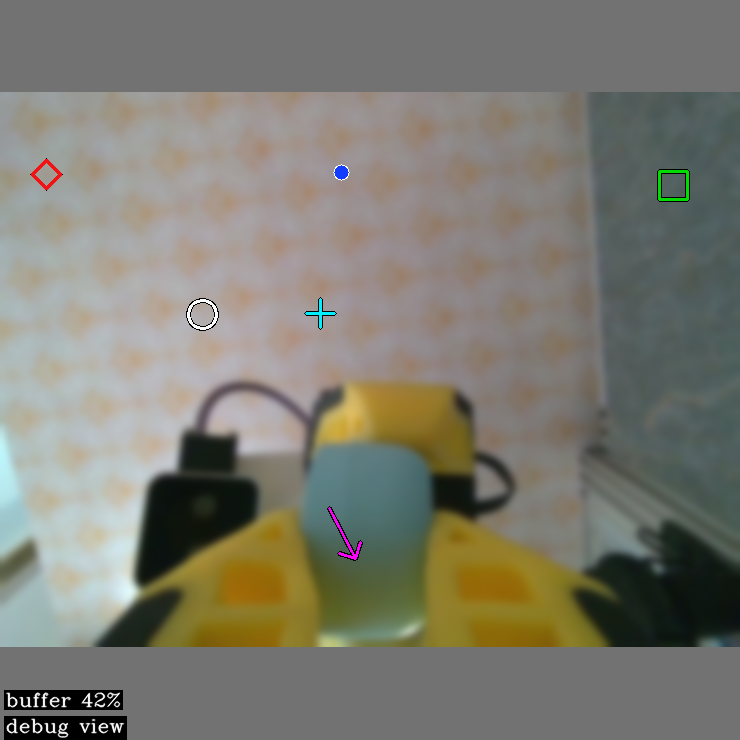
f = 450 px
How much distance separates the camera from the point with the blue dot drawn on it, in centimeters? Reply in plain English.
The point with the blue dot drawn on it lies at roughly 68.0 cm from the camera.
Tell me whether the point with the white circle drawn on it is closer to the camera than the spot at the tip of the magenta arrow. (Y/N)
N.
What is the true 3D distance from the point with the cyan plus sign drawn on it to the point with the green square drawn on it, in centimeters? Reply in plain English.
The real-world distance between the point with the cyan plus sign drawn on it and the point with the green square drawn on it is approximately 47.6 cm.
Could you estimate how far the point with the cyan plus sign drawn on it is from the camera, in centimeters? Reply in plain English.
The distance between the lens and the point with the cyan plus sign drawn on it is 71.0 cm.
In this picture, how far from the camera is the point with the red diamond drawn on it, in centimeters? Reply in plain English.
The point with the red diamond drawn on it sits 66.7 cm from the camera.
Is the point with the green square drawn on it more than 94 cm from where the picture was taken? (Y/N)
N.
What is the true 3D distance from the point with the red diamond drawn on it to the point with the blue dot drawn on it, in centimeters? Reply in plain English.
The Euclidean distance from the point with the red diamond drawn on it to the point with the blue dot drawn on it measures 43.9 cm.
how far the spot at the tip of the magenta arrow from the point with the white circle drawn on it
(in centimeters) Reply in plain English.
The real-world distance between the spot at the tip of the magenta arrow and the point with the white circle drawn on it is approximately 69.2 cm.
